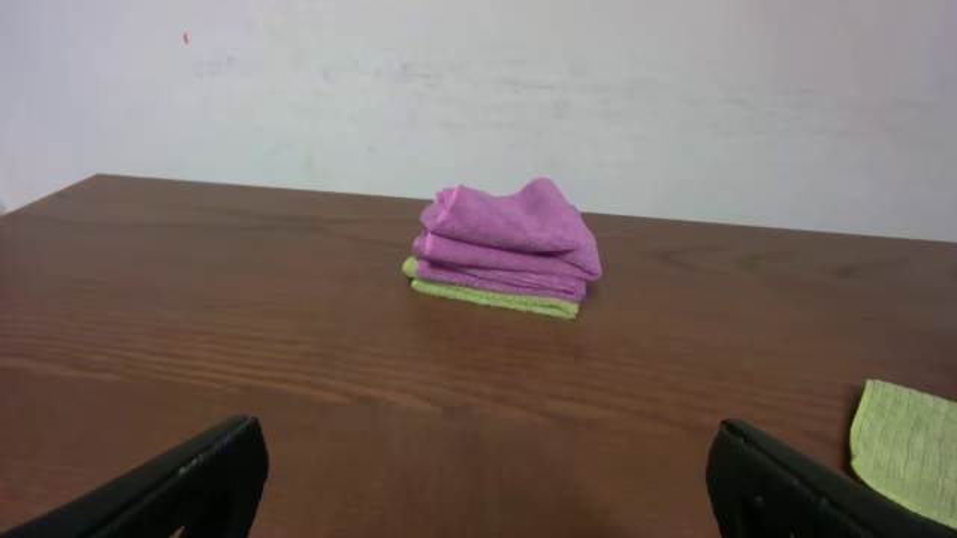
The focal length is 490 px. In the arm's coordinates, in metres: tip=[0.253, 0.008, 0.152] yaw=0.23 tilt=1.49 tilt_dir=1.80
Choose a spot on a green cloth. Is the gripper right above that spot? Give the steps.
Green cloth: pixel (905, 419)
Spot straight below the gripper: below the picture
Offset right in the picture ~ 0.300 m
Offset up in the picture ~ 0.166 m
Picture right, in the arm's axes = (cos(yaw), sin(yaw)) = (cos(0.23), sin(0.23)) = (0.974, 0.228)
Picture up, in the arm's axes = (-sin(yaw), cos(yaw)) = (-0.228, 0.974)
Move = offset right * picture right + offset up * picture up = 0.300 * (0.974, 0.228) + 0.166 * (-0.228, 0.974) = (0.254, 0.230) m
Goal = tip + move = (0.253, 0.008) + (0.254, 0.230) = (0.507, 0.238) m
Distance to move = sqrt(0.254**2 + 0.230**2) = 0.343 m
Lined up (within 0.02 m)? 0.343 >= 0.02, so no
